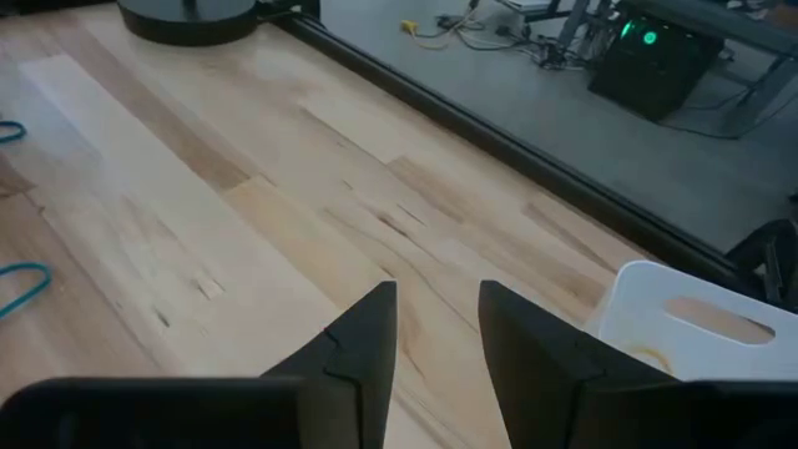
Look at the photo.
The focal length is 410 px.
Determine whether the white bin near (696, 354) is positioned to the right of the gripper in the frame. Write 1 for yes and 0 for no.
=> 1
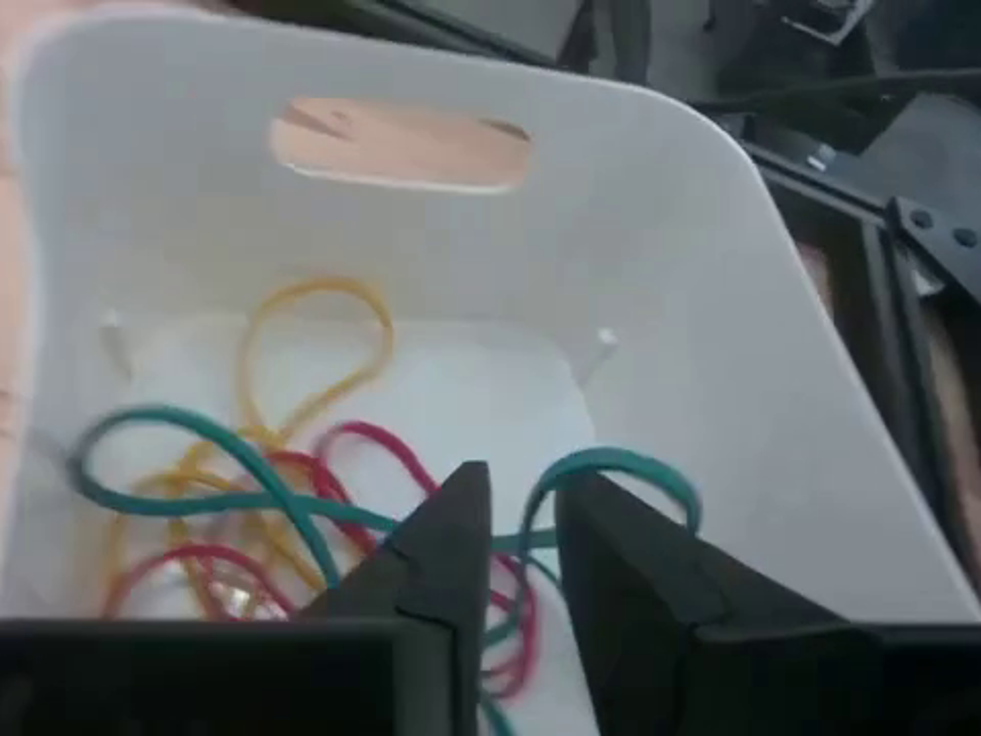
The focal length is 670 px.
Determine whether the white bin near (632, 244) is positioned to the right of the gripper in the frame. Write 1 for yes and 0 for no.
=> 1
